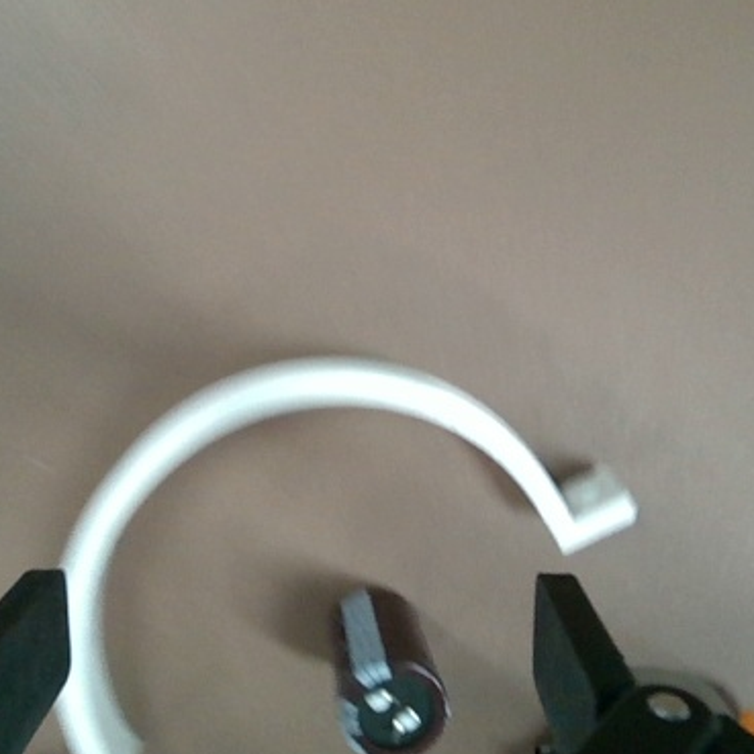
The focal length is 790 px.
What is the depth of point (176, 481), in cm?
24.0
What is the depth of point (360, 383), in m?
0.224
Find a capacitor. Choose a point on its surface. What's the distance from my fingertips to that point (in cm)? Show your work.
Where the fingertips would meet: pixel (302, 618), depth ≈ 16.4 cm
Capacitor: pixel (393, 703), depth ≈ 20.3 cm
Forward = object depth − fingertip depth = 20.3 − 16.4 = 3.9 cm
Right of the fingertips ≈ 2.1 cm
Down from the fingertips ≈ 3.7 cm
Straight-line distance = √(forward² + right² + down²) = √(3.9² + 2.1² + 3.7²) = 5.8 cm
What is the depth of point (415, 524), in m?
0.247
